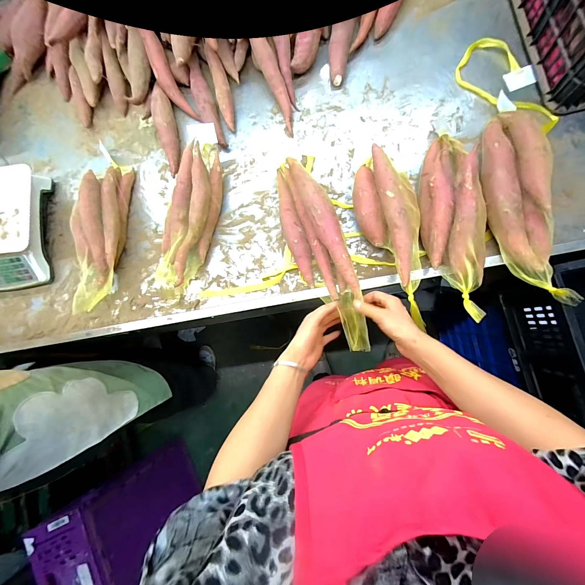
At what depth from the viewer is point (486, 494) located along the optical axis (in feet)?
0.57

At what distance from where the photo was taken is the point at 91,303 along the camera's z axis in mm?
620

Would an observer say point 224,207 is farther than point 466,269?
Yes

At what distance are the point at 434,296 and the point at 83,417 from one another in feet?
4.20

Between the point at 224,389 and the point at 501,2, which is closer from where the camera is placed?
the point at 501,2

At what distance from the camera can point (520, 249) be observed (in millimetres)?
497

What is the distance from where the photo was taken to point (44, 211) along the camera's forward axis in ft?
2.40

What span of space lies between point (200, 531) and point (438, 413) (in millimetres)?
255

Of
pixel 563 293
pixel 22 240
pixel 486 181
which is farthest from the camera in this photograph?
pixel 22 240

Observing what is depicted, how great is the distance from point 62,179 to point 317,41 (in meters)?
0.74

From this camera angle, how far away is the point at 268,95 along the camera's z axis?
676 mm

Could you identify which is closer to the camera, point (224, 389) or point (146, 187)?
point (146, 187)

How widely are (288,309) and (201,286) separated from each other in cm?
76.2

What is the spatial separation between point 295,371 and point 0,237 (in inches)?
30.56

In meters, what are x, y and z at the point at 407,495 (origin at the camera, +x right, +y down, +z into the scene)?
(0.077, 0.136, 0.186)

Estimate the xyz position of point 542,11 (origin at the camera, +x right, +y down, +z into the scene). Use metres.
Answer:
(0.495, -0.556, 0.551)

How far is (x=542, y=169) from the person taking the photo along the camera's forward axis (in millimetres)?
484

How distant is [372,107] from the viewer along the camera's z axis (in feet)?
2.07

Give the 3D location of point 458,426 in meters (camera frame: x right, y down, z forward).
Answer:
(0.154, 0.123, 0.257)

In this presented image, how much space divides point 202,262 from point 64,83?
2.233ft

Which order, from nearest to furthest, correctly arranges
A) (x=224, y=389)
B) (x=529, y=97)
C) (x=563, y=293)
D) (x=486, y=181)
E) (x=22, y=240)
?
(x=563, y=293)
(x=486, y=181)
(x=529, y=97)
(x=22, y=240)
(x=224, y=389)

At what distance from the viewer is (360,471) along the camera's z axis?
227 millimetres

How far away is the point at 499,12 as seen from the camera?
23.83 inches
